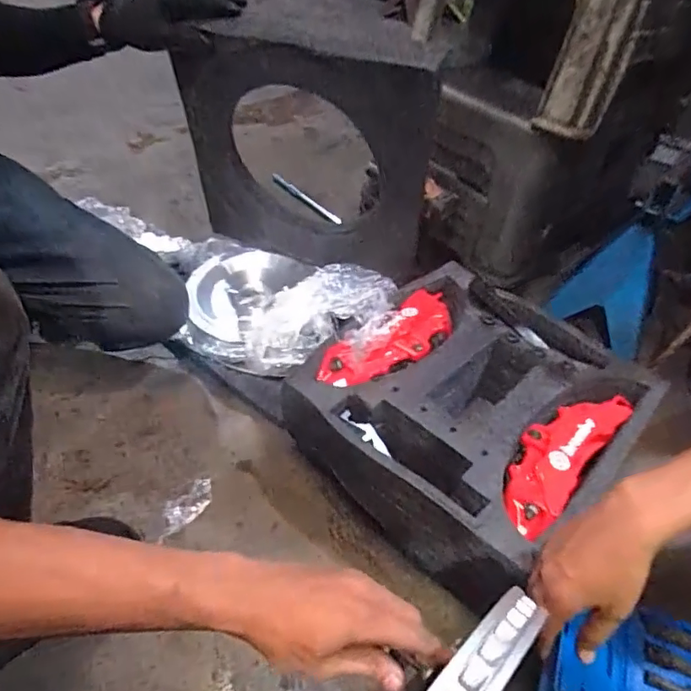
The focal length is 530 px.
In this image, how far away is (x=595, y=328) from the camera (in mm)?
1097

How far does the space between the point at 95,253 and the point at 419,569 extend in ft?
2.164

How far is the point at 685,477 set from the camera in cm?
45.9

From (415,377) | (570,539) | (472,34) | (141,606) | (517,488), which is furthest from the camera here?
(472,34)

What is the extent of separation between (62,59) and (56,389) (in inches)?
20.33

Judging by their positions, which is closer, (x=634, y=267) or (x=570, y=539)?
(x=570, y=539)

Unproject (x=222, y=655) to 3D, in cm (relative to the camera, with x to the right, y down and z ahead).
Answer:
(-15.0, 37.8, 63.6)

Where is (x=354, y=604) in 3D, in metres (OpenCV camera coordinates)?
(0.006, 0.182, 0.367)

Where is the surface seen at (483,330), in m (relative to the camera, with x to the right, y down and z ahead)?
(0.220, -0.023, 0.856)

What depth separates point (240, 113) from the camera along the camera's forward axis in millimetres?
1786

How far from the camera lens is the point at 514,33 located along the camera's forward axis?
1.279m

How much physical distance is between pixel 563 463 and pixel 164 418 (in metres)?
0.608

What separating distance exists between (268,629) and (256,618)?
0.039ft

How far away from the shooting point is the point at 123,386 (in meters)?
0.928

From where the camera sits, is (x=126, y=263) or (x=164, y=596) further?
(x=126, y=263)

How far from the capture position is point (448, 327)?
0.880m

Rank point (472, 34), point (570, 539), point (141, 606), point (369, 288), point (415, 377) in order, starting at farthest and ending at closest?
point (472, 34) > point (369, 288) > point (415, 377) > point (570, 539) > point (141, 606)

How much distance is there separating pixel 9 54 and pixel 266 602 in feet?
2.801

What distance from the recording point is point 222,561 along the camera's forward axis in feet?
1.227

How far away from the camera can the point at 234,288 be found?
3.400 feet

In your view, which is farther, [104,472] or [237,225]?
[237,225]

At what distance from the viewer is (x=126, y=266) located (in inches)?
32.04

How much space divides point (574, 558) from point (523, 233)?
0.872m
